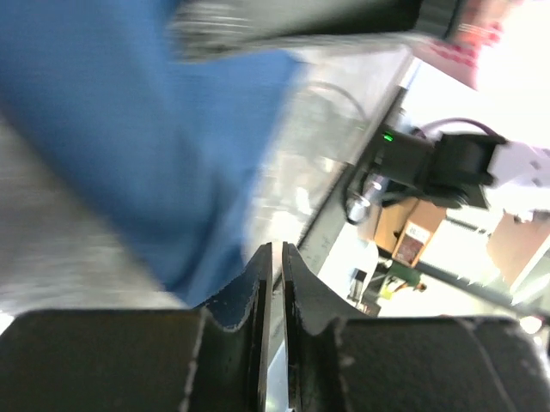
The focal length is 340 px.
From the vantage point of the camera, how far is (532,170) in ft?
1.082

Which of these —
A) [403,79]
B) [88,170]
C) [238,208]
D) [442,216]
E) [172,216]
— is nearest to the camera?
[88,170]

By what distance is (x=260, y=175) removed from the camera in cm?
19.7

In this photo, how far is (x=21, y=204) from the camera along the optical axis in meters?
0.086

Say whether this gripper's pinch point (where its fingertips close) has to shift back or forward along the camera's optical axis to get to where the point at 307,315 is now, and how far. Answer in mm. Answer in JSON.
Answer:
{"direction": "back", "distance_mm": 73}

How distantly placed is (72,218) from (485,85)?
0.420 meters

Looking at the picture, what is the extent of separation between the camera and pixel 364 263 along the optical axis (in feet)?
3.198

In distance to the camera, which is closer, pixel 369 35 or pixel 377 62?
pixel 369 35

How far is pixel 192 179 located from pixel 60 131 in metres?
0.058

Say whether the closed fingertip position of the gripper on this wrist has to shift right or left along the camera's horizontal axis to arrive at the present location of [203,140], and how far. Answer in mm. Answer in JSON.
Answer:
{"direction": "left", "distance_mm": 29}

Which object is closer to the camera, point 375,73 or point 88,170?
point 88,170

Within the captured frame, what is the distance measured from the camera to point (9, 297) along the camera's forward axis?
92mm

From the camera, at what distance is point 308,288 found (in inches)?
3.79

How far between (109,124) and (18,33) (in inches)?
1.20

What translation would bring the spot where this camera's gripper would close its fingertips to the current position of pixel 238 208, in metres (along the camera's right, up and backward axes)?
(-0.021, 0.018, -0.032)

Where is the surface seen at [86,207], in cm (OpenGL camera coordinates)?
(-6.0, 0.0, -10.3)

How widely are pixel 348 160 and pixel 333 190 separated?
0.135ft

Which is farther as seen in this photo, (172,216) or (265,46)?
(172,216)

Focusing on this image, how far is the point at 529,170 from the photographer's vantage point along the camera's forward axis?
1.087 feet

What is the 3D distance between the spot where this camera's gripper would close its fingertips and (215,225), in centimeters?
3.4

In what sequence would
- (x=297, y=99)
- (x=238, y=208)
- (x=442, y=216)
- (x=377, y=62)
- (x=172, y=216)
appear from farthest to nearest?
1. (x=442, y=216)
2. (x=377, y=62)
3. (x=297, y=99)
4. (x=238, y=208)
5. (x=172, y=216)

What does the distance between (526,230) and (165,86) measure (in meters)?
1.099

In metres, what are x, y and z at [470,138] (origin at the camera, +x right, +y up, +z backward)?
(0.214, 0.077, -0.375)

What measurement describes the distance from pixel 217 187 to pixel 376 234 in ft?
2.556

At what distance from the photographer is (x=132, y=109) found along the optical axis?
0.105m

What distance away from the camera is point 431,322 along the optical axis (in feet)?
0.113

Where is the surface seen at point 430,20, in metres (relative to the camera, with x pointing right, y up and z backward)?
(0.046, 0.058, -0.103)
